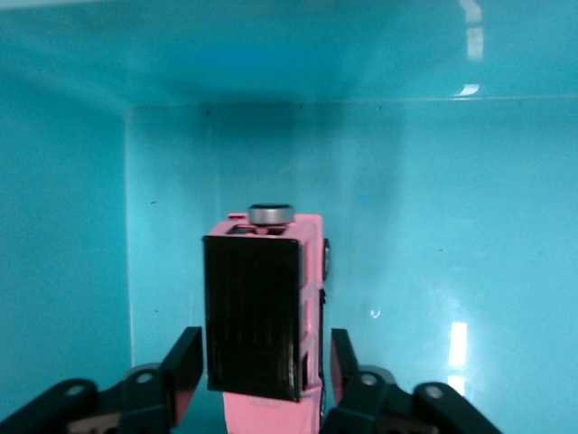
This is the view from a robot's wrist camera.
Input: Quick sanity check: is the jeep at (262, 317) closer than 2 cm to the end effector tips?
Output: No
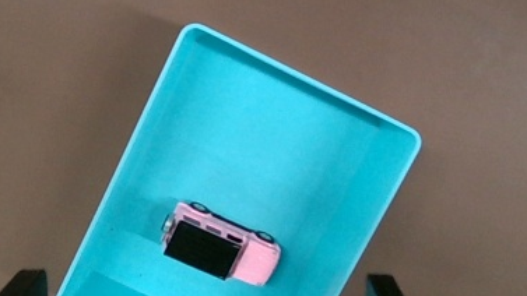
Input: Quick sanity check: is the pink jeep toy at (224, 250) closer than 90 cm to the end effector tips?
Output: Yes
